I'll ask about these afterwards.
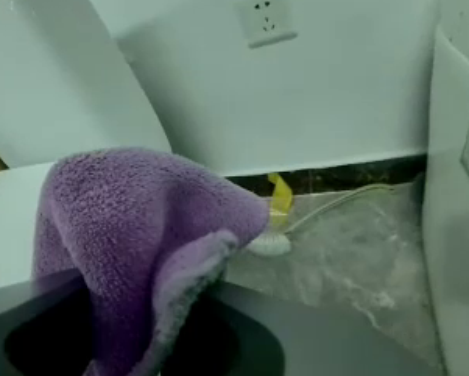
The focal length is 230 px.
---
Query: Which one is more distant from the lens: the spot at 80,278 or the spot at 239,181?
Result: The spot at 239,181 sits farther back.
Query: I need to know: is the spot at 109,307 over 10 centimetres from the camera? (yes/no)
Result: no
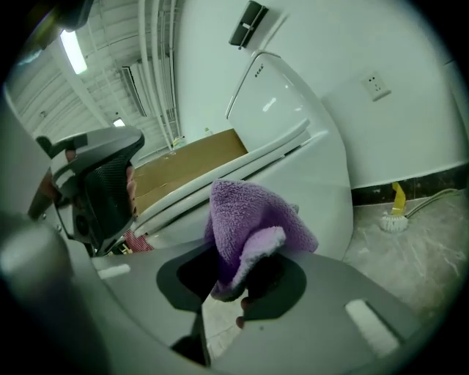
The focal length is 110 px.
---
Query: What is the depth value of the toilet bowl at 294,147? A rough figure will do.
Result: 17 centimetres or so.
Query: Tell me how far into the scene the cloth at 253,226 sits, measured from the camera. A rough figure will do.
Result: Maybe 7 centimetres.
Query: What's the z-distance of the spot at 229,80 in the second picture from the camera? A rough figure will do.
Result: Approximately 66 centimetres.
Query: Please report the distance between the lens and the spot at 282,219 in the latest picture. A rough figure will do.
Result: Roughly 7 centimetres.
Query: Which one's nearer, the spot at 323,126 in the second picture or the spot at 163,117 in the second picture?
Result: That would be the spot at 323,126 in the second picture.
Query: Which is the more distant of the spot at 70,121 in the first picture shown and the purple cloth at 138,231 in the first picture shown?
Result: It would be the spot at 70,121 in the first picture shown.
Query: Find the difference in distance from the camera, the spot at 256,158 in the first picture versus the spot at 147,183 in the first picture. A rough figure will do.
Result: The spot at 256,158 in the first picture sits 53 centimetres further back.
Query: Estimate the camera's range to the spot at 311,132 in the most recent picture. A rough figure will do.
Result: Close to 24 centimetres.
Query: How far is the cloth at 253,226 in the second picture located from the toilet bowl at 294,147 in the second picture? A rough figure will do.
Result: 17 centimetres
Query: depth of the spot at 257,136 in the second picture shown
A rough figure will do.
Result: Depth: 44 centimetres.
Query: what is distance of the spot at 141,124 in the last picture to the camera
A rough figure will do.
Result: 231 centimetres or so.
